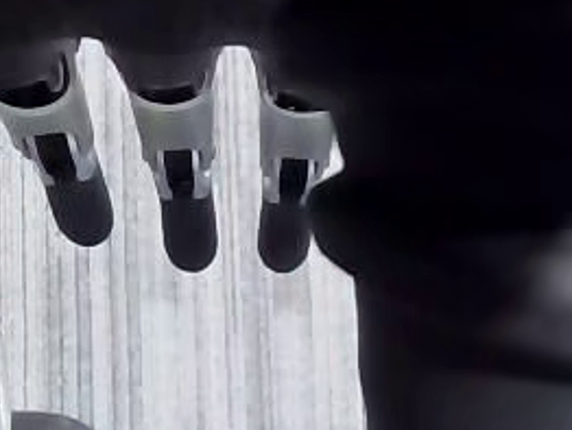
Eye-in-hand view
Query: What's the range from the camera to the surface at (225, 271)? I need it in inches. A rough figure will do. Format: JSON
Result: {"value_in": 20}
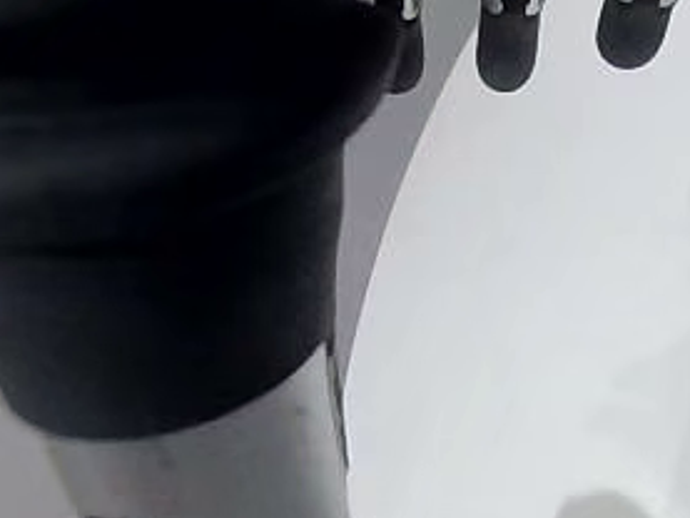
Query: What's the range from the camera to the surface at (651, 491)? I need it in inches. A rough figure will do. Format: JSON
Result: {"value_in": 9}
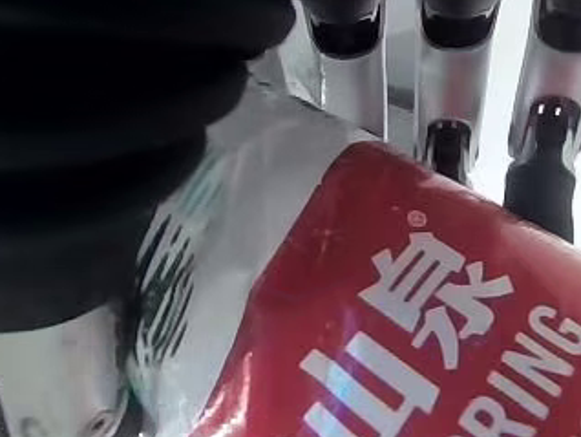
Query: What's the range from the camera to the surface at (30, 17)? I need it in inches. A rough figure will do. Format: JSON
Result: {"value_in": 2}
